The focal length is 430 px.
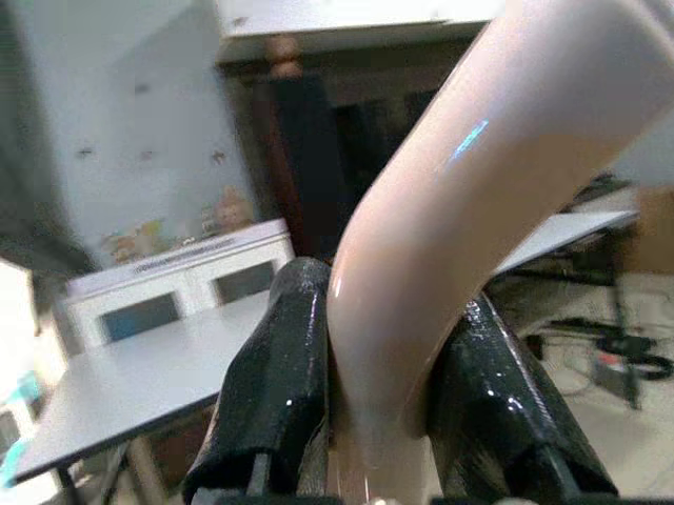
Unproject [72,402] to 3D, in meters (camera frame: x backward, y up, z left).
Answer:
(-0.847, -0.309, 0.520)

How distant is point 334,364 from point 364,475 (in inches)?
1.06

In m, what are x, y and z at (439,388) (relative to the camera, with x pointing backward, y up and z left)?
(-0.066, -0.022, -0.017)

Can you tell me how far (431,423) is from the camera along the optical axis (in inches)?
2.79

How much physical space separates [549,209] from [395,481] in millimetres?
56

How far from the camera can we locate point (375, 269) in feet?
0.198

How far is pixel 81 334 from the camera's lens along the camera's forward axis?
3.520 feet

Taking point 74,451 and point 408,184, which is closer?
point 408,184

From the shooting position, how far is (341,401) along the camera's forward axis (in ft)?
0.222

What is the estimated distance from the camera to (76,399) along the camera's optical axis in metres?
0.856

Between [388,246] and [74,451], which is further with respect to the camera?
[74,451]

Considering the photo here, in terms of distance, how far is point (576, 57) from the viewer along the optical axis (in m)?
0.063

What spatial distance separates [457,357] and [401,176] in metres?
0.028

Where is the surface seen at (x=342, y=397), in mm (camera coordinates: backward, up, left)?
(-67, -24, -1)

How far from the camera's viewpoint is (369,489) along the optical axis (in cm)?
8.0

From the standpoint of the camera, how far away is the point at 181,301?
45.38 inches

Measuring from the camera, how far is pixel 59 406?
844 mm

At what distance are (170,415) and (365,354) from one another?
0.772m

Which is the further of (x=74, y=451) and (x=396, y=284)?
(x=74, y=451)

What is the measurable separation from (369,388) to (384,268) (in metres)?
0.020

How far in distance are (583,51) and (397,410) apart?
0.062m
